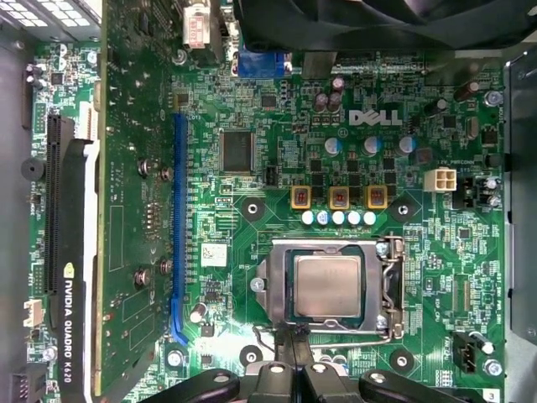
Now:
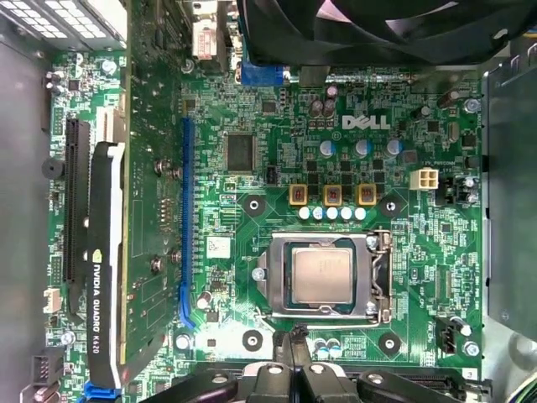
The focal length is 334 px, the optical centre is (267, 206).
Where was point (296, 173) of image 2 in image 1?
[299, 173]
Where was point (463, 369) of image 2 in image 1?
[484, 390]
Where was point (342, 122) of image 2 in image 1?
[349, 118]
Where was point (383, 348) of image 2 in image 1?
[394, 365]
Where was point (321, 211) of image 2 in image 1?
[326, 216]
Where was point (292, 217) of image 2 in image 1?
[294, 221]
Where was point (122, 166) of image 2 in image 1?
[96, 167]
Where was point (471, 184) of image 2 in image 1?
[493, 185]
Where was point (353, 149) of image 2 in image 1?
[361, 146]
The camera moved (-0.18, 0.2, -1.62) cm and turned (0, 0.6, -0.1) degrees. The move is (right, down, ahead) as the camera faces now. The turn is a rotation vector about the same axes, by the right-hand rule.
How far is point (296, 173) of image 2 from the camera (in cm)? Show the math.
In image 1: (299, 173)
Lens distortion: small
With the camera's turn undone = (299, 173) rotated by (0, -0.6, 0.1) degrees = (296, 173)
Disparity in x = 296 − 296 = 0 px, too small to triangulate
Depth by eye ≈ 18.5 cm
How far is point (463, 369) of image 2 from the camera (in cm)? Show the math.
In image 1: (484, 390)
Lens distortion: small
With the camera's turn undone = (484, 390) rotated by (0, -0.6, 0.1) degrees = (479, 389)
Disparity in y = 389 − 369 = 20 px
Pixels from centre = 389 − 206 = 183 px
Depth = (focal length × move down − pixels from centre × move ahead) / disparity = (334 × 0.2 − 183 × (-1.62)) / 20 = (66.8 − (-296.46)) / 20 = 363.26 / 20 = 18.2 cm
